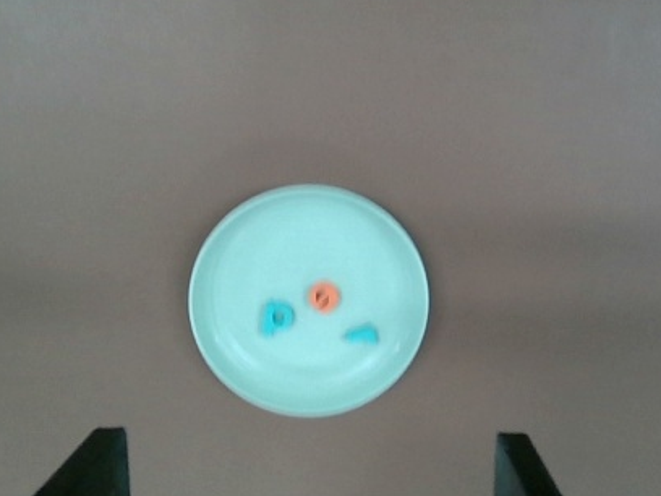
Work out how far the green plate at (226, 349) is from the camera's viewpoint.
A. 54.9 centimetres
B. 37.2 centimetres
A. 54.9 centimetres
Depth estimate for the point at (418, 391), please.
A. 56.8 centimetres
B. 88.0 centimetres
A. 56.8 centimetres
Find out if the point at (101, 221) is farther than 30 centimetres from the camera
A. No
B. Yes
B. Yes
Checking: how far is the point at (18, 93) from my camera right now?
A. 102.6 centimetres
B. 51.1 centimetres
B. 51.1 centimetres
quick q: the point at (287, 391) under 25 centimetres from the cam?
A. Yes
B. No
B. No
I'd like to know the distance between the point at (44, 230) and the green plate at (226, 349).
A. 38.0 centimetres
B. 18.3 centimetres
B. 18.3 centimetres
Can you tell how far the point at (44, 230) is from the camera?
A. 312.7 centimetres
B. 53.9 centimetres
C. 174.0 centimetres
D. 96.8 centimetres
B. 53.9 centimetres
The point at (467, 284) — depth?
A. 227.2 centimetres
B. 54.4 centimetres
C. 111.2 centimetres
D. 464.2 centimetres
B. 54.4 centimetres
